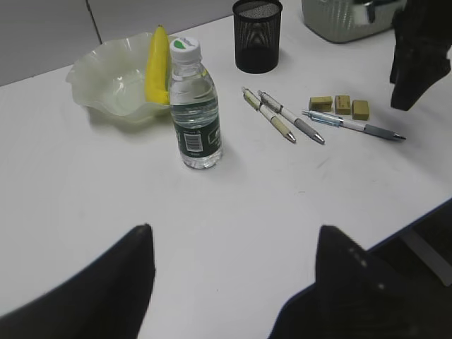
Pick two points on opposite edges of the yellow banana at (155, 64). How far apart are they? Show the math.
True span ≈ 3.2 cm
Endpoints: (147, 64), (167, 65)
Span in pixels = √((167 - 147)² + (65 - 64)²) = 20 px
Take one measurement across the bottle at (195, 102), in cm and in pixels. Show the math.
True span ≈ 5.4 cm
Endpoints: (171, 106), (217, 99)
Span in pixels = √((217 - 171)² + (106 - 99)²) = 47 px
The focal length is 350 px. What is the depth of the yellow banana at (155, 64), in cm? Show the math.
Depth = focal length × true span / span in pixels = 350 × 3.2 / 20 = 56.0 cm
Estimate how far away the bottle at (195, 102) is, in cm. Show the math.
Depth = focal length × true span / span in pixels = 350 × 5.4 / 47 = 40.2 cm
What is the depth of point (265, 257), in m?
0.38
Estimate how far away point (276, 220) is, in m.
0.41
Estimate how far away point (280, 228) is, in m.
0.40
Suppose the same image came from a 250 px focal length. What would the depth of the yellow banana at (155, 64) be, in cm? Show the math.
Depth = focal length × true span / span in pixels = 250 × 3.2 / 20 = 40.0 cm
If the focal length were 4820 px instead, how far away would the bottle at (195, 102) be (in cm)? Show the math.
Depth = focal length × true span / span in pixels = 4820 × 5.4 / 47 = 553.8 cm
